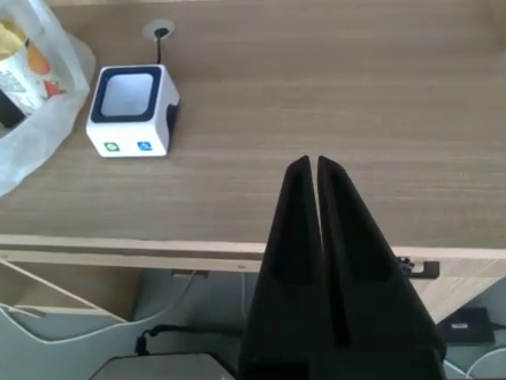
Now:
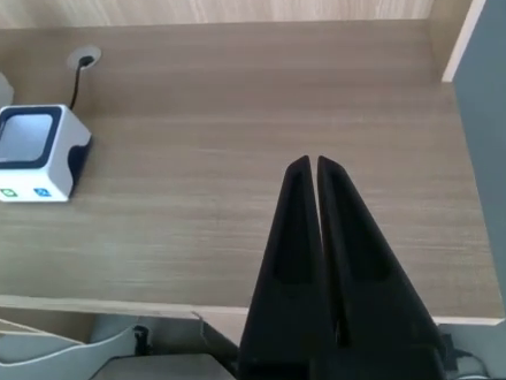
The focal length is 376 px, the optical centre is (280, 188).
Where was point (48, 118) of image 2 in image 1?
[149, 77]
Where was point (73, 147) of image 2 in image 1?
[169, 106]
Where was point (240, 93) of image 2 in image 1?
[316, 60]
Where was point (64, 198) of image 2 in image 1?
[164, 152]
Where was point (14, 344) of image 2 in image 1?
[58, 322]
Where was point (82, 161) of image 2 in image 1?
[174, 120]
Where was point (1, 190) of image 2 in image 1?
[105, 144]
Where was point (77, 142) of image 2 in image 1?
[171, 101]
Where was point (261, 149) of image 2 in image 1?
[343, 108]
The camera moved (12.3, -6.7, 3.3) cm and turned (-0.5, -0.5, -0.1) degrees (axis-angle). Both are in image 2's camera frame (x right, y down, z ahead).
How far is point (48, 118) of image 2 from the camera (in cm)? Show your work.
Same point in image 1: (149, 77)
Lens distortion: small
Without the rotation = (149, 77) rotated by (0.5, 0.5, 0.1) degrees = (153, 74)
Shift in x = 153 - 48 = 105 px
Pixels from centre = 153 - 280 = -127 px
Depth = (focal length * move right - pixels from centre * move ahead) / shift = (376 * 12.3 - (-127) * 3.3) / 105 = (4624.8 - (-419.1)) / 105 = 5043.9 / 105 = 48.0 cm
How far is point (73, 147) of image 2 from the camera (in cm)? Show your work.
Same point in image 1: (169, 106)
Lens distortion: small
Without the rotation = (169, 106) rotated by (0.5, 0.5, 0.1) degrees = (172, 103)
Shift in x = 172 - 73 = 99 px
Pixels from centre = 172 - 280 = -108 px
Depth = (focal length * move right - pixels from centre * move ahead) / shift = (376 * 12.3 - (-108) * 3.3) / 99 = (4624.8 - (-356.4)) / 99 = 4981.2 / 99 = 50.3 cm
